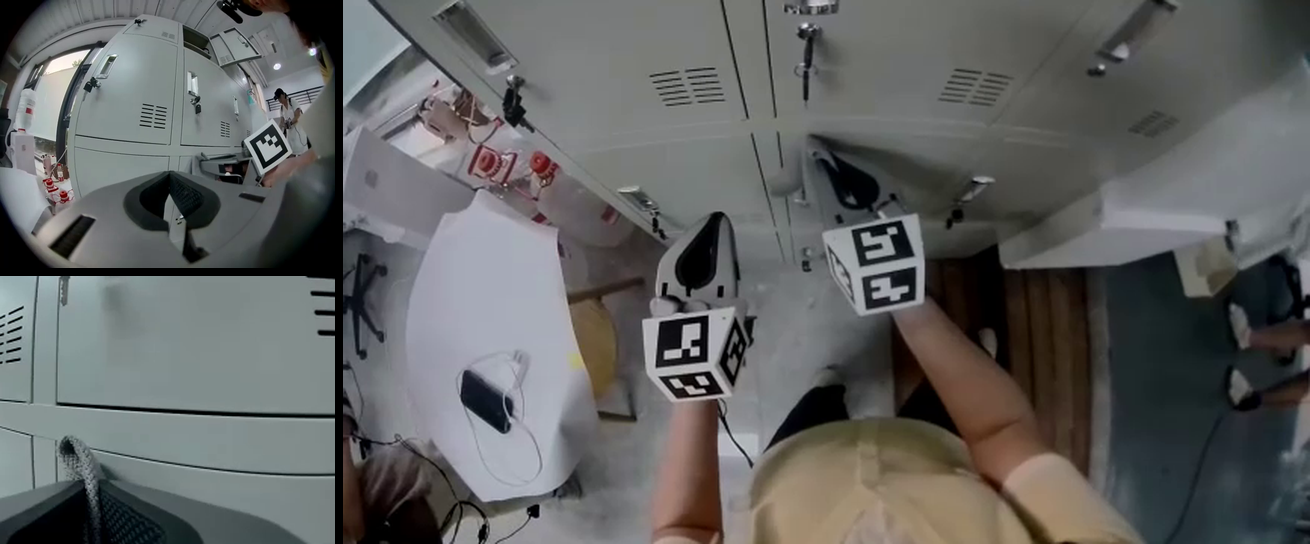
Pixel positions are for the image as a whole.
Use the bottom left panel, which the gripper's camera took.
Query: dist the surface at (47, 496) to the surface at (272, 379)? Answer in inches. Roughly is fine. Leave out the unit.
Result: 5
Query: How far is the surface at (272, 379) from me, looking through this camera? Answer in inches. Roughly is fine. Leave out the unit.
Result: 4
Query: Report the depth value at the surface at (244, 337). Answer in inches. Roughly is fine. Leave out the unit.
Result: 4
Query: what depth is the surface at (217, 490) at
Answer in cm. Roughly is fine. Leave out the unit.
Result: 12
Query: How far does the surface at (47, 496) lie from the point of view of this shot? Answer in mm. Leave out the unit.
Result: 77
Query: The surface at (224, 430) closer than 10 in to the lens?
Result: yes
